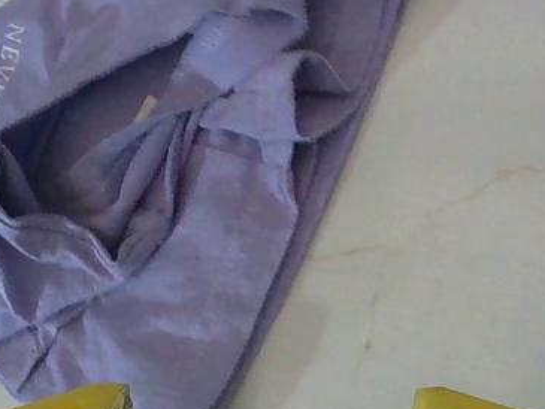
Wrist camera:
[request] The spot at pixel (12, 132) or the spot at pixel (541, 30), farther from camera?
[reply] The spot at pixel (12, 132) is deeper.
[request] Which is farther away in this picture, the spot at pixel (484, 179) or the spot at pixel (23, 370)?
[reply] The spot at pixel (23, 370) is farther.
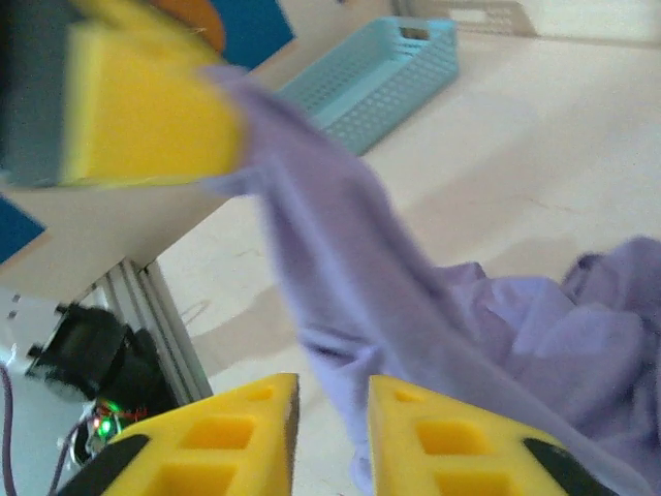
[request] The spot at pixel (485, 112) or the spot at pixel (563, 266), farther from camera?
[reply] The spot at pixel (485, 112) is deeper.
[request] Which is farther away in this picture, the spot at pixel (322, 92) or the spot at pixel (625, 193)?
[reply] The spot at pixel (322, 92) is farther.
